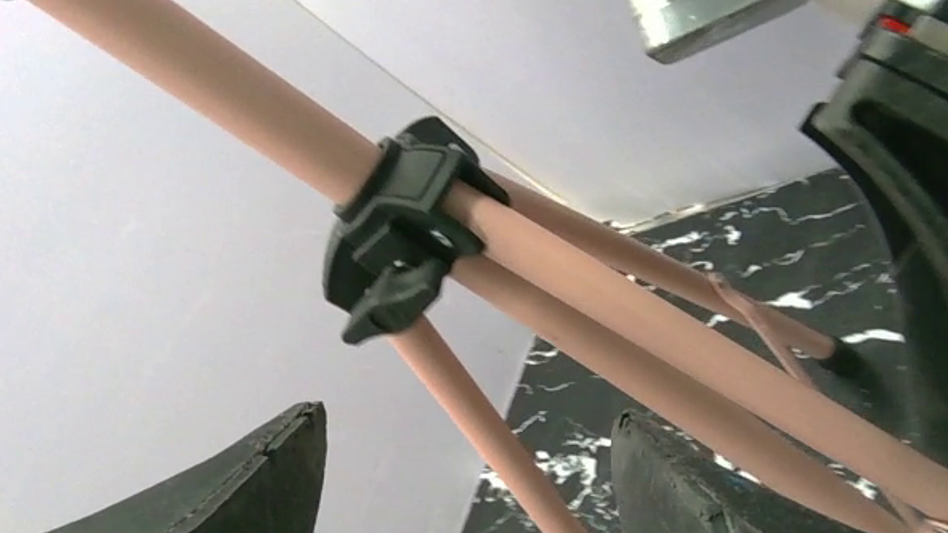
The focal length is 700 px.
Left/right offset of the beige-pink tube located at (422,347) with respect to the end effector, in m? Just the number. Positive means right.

-0.013

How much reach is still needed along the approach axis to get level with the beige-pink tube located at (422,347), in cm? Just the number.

4.1

